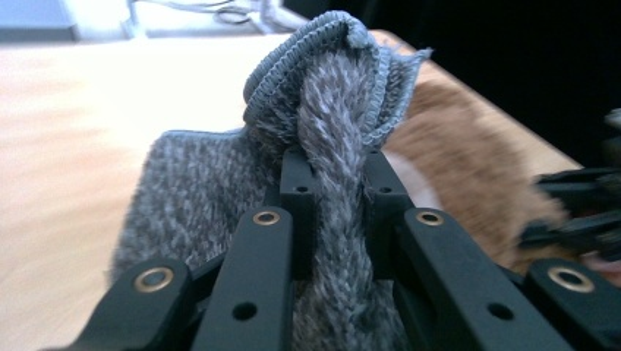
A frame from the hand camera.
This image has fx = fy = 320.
The camera sees the spot at pixel (331, 192) at a depth of 4 in.
The spot at pixel (139, 92) is at a depth of 14 in.
The range from the camera to the spot at pixel (366, 98) is 4 in.
The 3D distance between the spot at pixel (431, 296) and the spot at pixel (341, 78) comes to 3 in.
The camera sees the spot at pixel (388, 205) at a depth of 3 in.
Seen from the camera, the spot at pixel (279, 40) lies at a depth of 20 in.
